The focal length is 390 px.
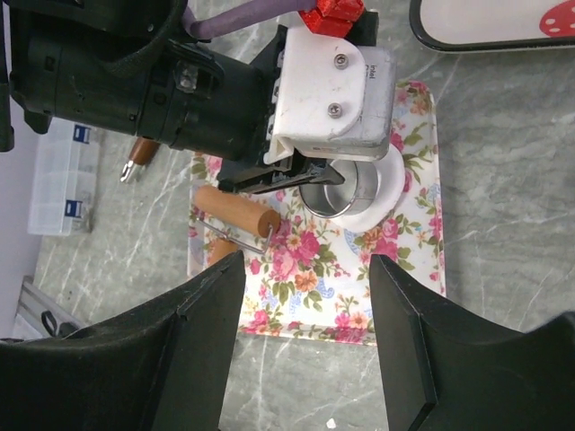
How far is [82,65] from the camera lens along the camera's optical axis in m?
0.178

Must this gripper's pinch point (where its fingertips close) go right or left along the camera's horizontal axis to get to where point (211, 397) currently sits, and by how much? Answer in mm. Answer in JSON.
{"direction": "left", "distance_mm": 28}

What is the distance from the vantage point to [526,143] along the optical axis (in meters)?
0.266

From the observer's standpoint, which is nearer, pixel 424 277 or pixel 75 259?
pixel 424 277

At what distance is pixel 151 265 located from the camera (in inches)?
21.25

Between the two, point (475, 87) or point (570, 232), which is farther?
point (475, 87)

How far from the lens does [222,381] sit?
0.121 meters

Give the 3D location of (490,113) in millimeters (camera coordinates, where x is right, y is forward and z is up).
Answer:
(155, 283, 78)

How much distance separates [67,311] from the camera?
0.678m

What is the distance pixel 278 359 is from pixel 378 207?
18.3 cm

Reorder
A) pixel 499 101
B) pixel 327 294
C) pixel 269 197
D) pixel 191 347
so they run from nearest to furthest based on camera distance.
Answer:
pixel 191 347 → pixel 499 101 → pixel 327 294 → pixel 269 197

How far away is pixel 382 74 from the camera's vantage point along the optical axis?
0.144 metres

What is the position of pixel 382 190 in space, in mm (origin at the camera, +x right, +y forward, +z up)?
(78, 314, 20)

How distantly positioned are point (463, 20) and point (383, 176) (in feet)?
0.460

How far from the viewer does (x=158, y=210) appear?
0.543 metres

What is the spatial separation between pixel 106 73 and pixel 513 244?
27.0cm

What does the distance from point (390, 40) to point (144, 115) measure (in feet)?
0.806

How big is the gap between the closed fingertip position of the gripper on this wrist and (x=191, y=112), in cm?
10.4

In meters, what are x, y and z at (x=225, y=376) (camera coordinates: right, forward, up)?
(-0.019, 0.125, -0.051)

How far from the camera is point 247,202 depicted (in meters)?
0.401

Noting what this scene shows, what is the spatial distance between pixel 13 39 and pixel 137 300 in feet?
1.424

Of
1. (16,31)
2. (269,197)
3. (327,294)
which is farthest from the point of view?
(269,197)

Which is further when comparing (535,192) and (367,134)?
(535,192)

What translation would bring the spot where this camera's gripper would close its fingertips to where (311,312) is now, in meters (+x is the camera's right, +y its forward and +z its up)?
(0.015, 0.215, -0.072)

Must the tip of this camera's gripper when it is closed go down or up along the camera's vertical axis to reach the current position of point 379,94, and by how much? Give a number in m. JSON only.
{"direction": "up", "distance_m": 0.064}

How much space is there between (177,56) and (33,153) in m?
0.693

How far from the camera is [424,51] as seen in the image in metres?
0.322
